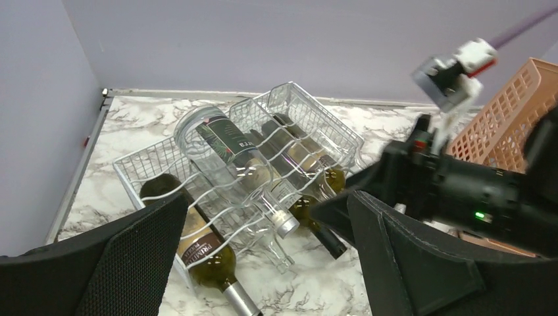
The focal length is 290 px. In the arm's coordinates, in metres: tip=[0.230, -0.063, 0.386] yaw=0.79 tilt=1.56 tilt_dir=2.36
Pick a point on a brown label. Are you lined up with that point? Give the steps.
Brown label: pixel (208, 243)
Going straight down, the gripper lands: below the image
Offset right in the image ≈ -0.060 m
Offset up in the image ≈ 0.099 m
Image right, in the arm's axes = (cos(yaw), sin(yaw)) = (cos(0.79), sin(0.79)) = (0.704, 0.710)
Image up, in the arm's axes = (-sin(yaw), cos(yaw)) = (-0.710, 0.704)
Move = offset right × image right + offset up × image up = -0.060 × (0.704, 0.710) + 0.099 × (-0.710, 0.704) = (-0.113, 0.027) m
Target = tip + move = (0.230, -0.063) + (-0.113, 0.027) = (0.117, -0.036) m
Distance to move = √((-0.113)² + 0.027²) = 0.116 m
Lined up (within 0.02 m)? 0.116 ≥ 0.02, so no
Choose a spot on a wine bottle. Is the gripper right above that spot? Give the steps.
Wine bottle: pixel (222, 156)
Going straight down, the gripper lands: below the image
Offset right in the image ≈ -0.049 m
Offset up in the image ≈ 0.181 m
Image right, in the arm's axes = (cos(yaw), sin(yaw)) = (cos(0.79), sin(0.79)) = (0.704, 0.710)
Image up, in the arm's axes = (-sin(yaw), cos(yaw)) = (-0.710, 0.704)
Move = offset right × image right + offset up × image up = -0.049 × (0.704, 0.710) + 0.181 × (-0.710, 0.704) = (-0.163, 0.093) m
Target = tip + move = (0.230, -0.063) + (-0.163, 0.093) = (0.067, 0.030) m
Distance to move = √((-0.163)² + 0.093²) = 0.188 m
Lined up (within 0.02 m)? 0.188 ≥ 0.02, so no
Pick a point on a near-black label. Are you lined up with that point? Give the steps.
Near-black label: pixel (218, 130)
Going straight down, the gripper lands: below the image
Offset right in the image ≈ -0.059 m
Offset up in the image ≈ 0.222 m
Image right, in the arm's axes = (cos(yaw), sin(yaw)) = (cos(0.79), sin(0.79)) = (0.704, 0.710)
Image up, in the arm's axes = (-sin(yaw), cos(yaw)) = (-0.710, 0.704)
Move = offset right × image right + offset up × image up = -0.059 × (0.704, 0.710) + 0.222 × (-0.710, 0.704) = (-0.199, 0.114) m
Target = tip + move = (0.230, -0.063) + (-0.199, 0.114) = (0.031, 0.051) m
Distance to move = √((-0.199)² + 0.114²) = 0.229 m
Lined up (within 0.02 m)? 0.229 ≥ 0.02, so no
